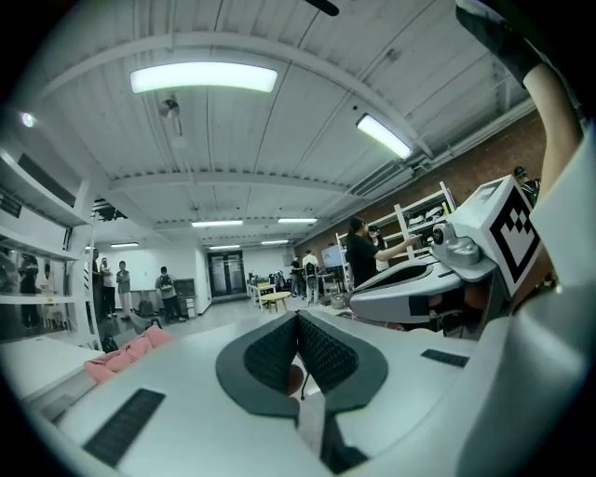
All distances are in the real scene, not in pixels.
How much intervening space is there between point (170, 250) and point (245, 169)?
4.249 metres

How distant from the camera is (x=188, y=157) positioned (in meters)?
1.657

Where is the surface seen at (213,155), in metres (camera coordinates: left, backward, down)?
(1.246, -1.773, -1.298)

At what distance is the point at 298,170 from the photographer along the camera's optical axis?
2.537m

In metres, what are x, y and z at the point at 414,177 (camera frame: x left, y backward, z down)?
(-2.738, -2.511, -1.450)

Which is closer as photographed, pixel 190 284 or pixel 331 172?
pixel 331 172

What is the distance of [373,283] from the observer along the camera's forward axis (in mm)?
144

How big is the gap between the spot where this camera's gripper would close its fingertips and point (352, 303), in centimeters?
5.3

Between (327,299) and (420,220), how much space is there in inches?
122.25

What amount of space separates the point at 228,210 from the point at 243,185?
1130 mm

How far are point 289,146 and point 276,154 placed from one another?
24.8cm

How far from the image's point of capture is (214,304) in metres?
5.449

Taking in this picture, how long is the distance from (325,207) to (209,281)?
18.351 ft

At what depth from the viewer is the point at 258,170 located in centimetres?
237.1

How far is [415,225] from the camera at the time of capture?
2.270 meters

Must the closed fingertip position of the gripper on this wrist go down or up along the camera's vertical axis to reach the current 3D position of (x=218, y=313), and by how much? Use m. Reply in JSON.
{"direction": "down", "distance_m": 2.433}

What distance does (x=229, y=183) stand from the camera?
2199mm

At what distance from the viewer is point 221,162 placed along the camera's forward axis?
1.964 metres

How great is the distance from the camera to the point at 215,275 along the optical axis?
555.3cm

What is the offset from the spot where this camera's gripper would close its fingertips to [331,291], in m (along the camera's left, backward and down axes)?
(-1.254, -4.690, 1.768)

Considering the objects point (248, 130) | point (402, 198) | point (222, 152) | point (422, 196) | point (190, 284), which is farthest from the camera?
point (190, 284)

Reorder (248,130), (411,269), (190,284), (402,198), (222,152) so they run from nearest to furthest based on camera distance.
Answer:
1. (411,269)
2. (248,130)
3. (222,152)
4. (402,198)
5. (190,284)

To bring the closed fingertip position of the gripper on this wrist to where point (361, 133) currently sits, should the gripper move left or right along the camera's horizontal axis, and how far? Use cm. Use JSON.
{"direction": "right", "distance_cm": 103.8}

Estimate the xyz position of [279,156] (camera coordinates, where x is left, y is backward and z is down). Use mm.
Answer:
(266, -2142, -1394)

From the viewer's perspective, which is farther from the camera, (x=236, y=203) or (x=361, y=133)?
(x=236, y=203)

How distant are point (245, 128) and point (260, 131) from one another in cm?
20.6
